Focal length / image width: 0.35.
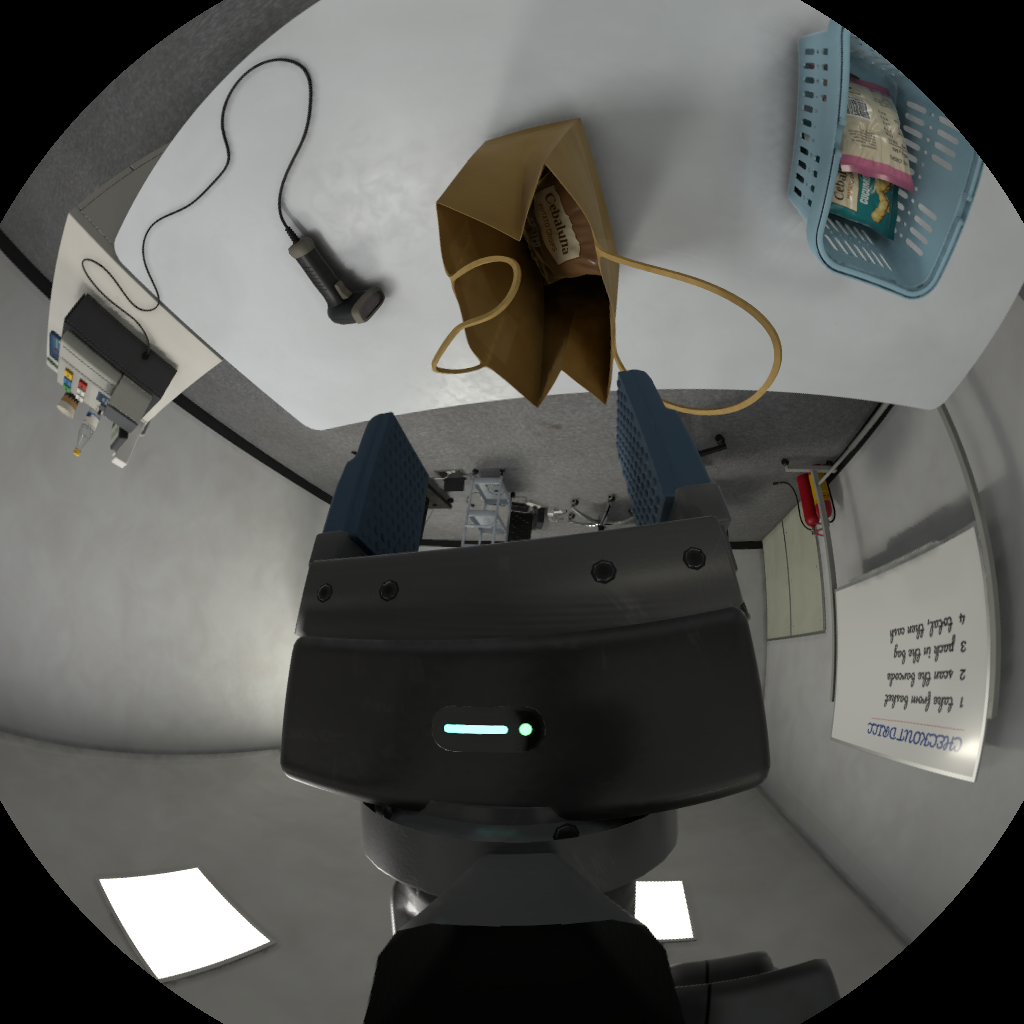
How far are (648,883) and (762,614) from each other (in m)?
2.885

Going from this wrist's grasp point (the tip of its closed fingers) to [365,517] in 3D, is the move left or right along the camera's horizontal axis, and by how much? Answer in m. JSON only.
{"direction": "left", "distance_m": 0.041}

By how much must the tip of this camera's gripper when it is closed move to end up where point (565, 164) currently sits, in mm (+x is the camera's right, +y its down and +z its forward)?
(30, -163, 0)

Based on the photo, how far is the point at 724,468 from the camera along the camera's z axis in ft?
6.869

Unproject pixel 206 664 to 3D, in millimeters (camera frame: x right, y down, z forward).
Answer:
(-2417, 1206, 1876)

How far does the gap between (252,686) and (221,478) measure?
1811mm

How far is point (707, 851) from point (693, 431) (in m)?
2.822

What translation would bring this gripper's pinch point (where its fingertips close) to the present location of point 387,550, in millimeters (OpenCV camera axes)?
(-38, 43, -24)

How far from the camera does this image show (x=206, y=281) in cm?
34.1

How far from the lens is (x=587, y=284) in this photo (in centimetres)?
34.4

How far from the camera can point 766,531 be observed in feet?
9.934

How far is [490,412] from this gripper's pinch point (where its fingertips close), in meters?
1.851

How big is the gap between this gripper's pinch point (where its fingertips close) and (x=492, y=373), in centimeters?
49.7

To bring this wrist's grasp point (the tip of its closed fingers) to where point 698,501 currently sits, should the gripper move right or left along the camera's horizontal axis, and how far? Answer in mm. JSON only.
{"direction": "right", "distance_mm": 42}

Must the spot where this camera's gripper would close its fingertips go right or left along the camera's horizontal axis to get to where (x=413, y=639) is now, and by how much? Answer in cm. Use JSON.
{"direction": "left", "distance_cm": 1.8}

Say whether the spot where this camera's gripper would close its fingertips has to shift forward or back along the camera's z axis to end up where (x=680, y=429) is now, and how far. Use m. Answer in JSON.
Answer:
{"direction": "back", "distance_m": 0.041}

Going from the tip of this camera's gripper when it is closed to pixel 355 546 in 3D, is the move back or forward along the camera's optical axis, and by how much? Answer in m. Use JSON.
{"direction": "back", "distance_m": 0.035}

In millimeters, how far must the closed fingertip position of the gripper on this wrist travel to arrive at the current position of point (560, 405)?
1747

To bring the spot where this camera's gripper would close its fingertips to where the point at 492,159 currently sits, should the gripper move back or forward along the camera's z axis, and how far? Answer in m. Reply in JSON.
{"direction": "forward", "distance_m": 0.048}

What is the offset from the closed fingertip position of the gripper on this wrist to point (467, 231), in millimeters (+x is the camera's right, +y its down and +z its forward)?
(-32, -171, 70)
